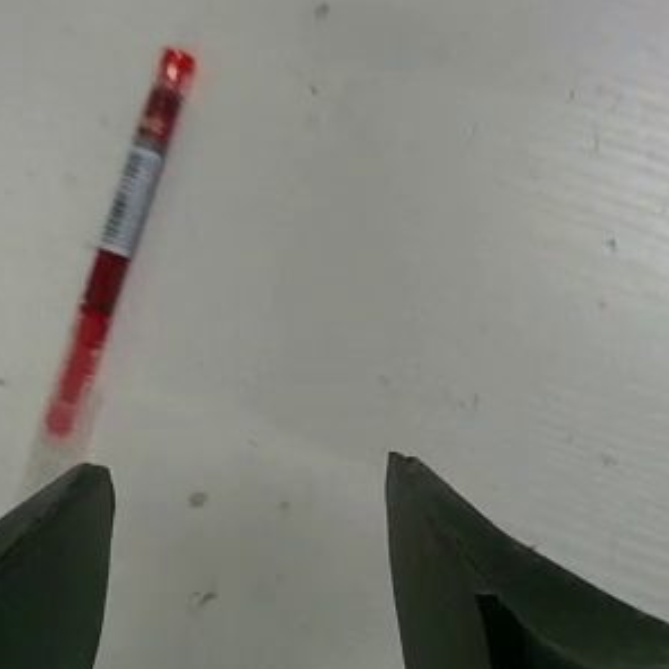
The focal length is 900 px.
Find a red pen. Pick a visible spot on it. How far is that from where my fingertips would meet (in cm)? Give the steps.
Where the fingertips would meet: at (248, 479), depth ≈ 14.9 cm
Red pen: at (177, 64), depth ≈ 25.0 cm
Forward = object depth - fingertip depth = 25.0 - 14.9 = 10.1 cm
Right of the fingertips ≈ -2.4 cm
Down from the fingertips ≈ -10.3 cm
Distance = sqrt(forward^2 + right^2 + down^2) = sqrt(10.1^2 + (-2.4)^2 + (-10.3)^2) = 14.6 cm
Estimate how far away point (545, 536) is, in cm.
22.2
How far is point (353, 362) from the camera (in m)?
0.236
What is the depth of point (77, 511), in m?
0.123
